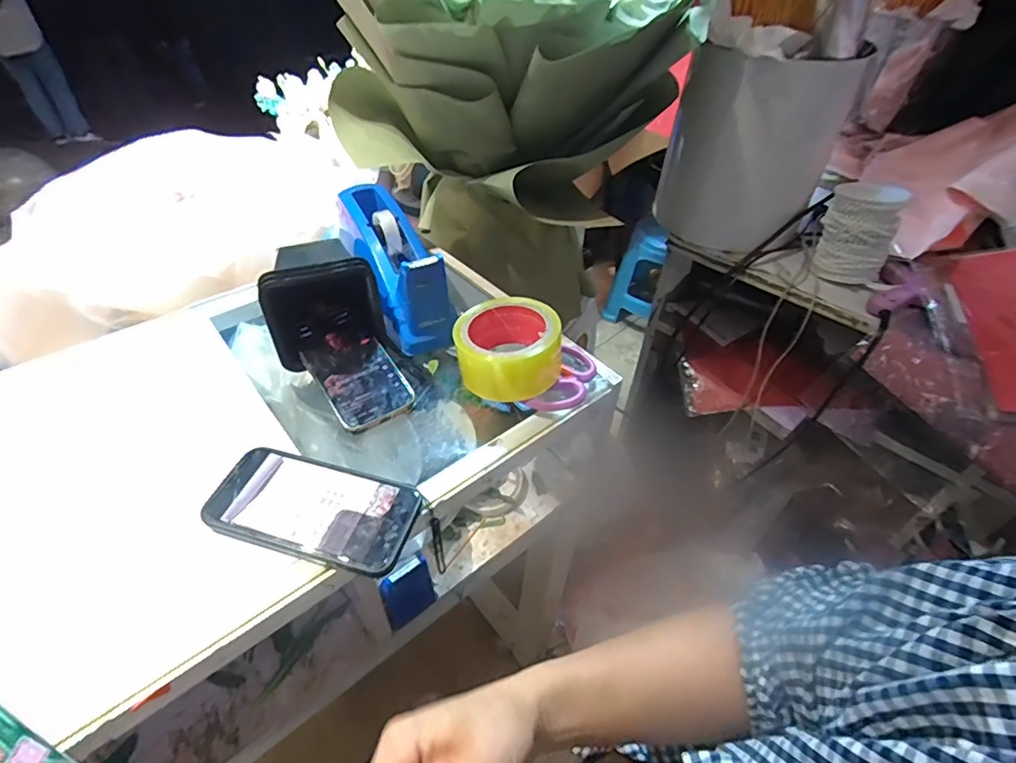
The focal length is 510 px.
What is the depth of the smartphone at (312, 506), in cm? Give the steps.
Edge pixels: (219, 484), (409, 537)
True size across the view ≈ 15.6 cm
Apparent size = √((409 - 219)² + (537 - 484)²) = 197 px
Distance from the camera = focal length · true size / apparent size = 510 · 15.6 / 197 = 40.4 cm
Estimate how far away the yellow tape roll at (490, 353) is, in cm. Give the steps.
Edge pixels: (452, 338), (562, 338)
True size across the view ≈ 11.0 cm
Apparent size = 562 - 452 = 110 px
Distance from the camera = focal length · true size / apparent size = 510 · 11.0 / 110 = 51.0 cm
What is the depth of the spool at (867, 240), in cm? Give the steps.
Edge pixels: (875, 184), (837, 283)
True size across the view ≈ 14.7 cm
Apparent size = √((875 - 837)² + (283 - 184)²) = 106 px
Distance from the camera = focal length · true size / apparent size = 510 · 14.7 / 106 = 70.7 cm
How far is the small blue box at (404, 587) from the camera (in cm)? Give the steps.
Edge pixels: (418, 552), (394, 631)
True size across the view ≈ 7.9 cm
Apparent size = √((418 - 394)² + (631 - 552)²) = 83 px
Distance from the camera = focal length · true size / apparent size = 510 · 7.9 / 83 = 48.5 cm
